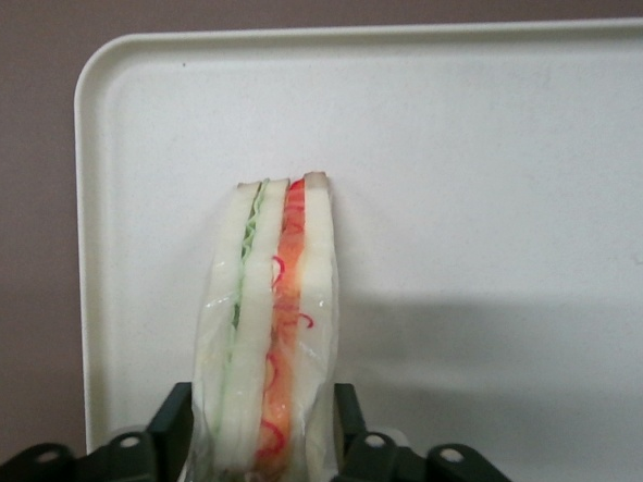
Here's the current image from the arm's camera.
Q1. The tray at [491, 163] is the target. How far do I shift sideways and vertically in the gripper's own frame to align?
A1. 0.108 meters right and 0.095 meters up

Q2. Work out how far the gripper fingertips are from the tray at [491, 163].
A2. approx. 0.155 meters

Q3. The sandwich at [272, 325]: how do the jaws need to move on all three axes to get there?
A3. 0.003 meters right, 0.034 meters up and 0.010 meters back

